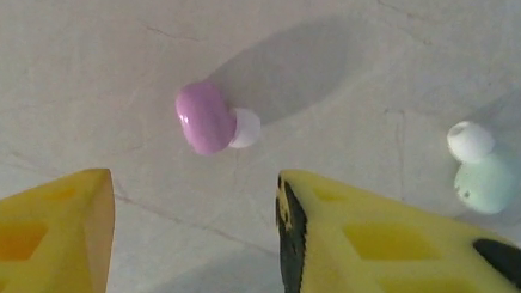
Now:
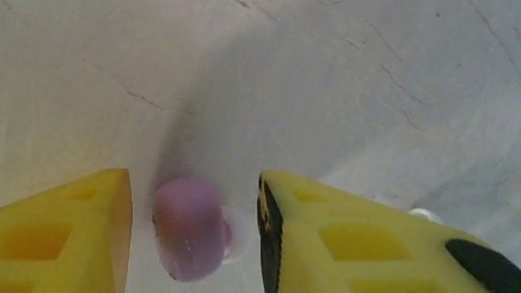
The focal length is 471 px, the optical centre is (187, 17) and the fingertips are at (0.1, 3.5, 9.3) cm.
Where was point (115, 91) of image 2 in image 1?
[137, 28]
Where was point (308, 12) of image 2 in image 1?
out of view
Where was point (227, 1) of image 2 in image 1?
out of view
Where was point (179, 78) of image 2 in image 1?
[181, 15]
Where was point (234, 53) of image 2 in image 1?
out of view
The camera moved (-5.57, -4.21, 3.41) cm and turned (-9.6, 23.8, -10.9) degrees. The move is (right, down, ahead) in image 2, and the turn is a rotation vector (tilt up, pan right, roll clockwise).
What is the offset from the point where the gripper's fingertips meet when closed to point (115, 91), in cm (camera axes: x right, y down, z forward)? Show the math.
In image 1: (137, 28)
Lens distortion: small
Without the rotation = (137, 28) rotated by (9.6, -23.8, 10.9) degrees = (-78, -89)
Parallax in x = -78 - 115 = -193 px
Pixels from centre = -78 - 187 = -265 px
Depth = (focal length * move right - pixels from centre * move ahead) / parallax = (471 * (-5.57) - (-265) * 3.41) / (-193) = (-2623.47 - (-903.65)) / (-193) = -1719.82 / (-193) = 8.9 cm
Right of the camera = (x - centre x) * depth / focal length = (115 - 187) * 8.9 / 471 = -1.4 cm
Down from the camera = (y - centre y) * depth / focal length = (91 - 17) * 8.9 / 471 = 1.4 cm
Offset = (right, down, depth) - fingertips = (-1.4, 1.4, 8.9) - (0.1, 3.5, 9.3) = (-1.5, -2.1, -0.4) cm
Is that point where the fingertips would close? no
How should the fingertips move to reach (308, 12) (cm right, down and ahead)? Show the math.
In image 1: out of view, so can't triangulate
Depth ~ 10.6 cm
Right of the camera = (x - centre x) * depth / focal length = (308 - 187) * 10.6 / 471 = 2.7 cm
Down from the camera = (y - centre y) * depth / focal length = (12 - 17) * 10.6 / 471 = -0.1 cm
Offset = (right, down, depth) - fingertips = (2.7, -0.1, 10.6) - (0.1, 3.5, 9.3) = (2.6, -3.6, 1.3) cm
Is that point where the fingertips would close? no
